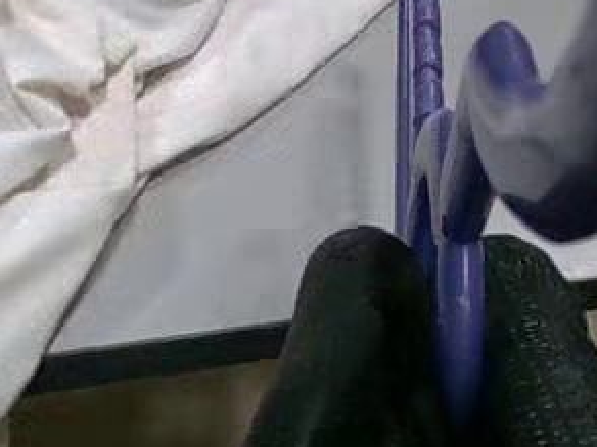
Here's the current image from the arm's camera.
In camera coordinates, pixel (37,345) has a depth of 8.8in.
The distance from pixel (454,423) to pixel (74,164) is 8.2in.
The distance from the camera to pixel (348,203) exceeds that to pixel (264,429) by 8.4in.
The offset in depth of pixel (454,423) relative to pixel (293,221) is -8.1in.
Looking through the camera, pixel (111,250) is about 10.1in away.
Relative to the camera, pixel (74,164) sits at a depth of 10.0in.
